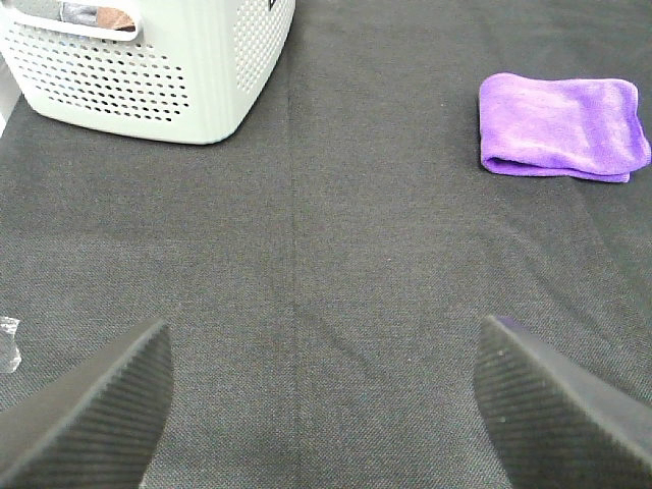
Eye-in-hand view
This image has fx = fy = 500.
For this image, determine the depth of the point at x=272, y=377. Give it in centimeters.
37.2 cm
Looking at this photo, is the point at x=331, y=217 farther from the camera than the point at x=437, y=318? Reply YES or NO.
YES
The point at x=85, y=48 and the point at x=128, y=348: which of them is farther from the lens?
The point at x=85, y=48
